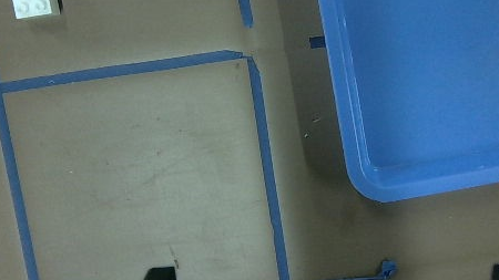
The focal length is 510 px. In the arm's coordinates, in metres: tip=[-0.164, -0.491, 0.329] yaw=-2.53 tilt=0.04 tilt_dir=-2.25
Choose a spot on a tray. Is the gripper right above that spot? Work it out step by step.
Tray: pixel (488, 31)
Spot straight below the gripper: (295, 113)
Error right in the picture ≈ 0.186 m
Error up in the picture ≈ 0.077 m
Picture right, in the arm's axes = (cos(yaw), sin(yaw)) = (cos(-2.53), sin(-2.53)) = (-0.819, -0.574)
Picture up, in the arm's axes = (-sin(yaw), cos(yaw)) = (0.574, -0.819)
Move = error right × picture right + error up × picture up = 0.186 × (-0.819, -0.574) + 0.077 × (0.574, -0.819) = (-0.108, -0.170) m
New position = tip + move = (-0.164, -0.491) + (-0.108, -0.170) = (-0.272, -0.661) m
Length of the move = √((-0.108)² + (-0.170)²) = 0.201 m
Lined up (within 0.02 m)? 0.201 ≥ 0.02, so no
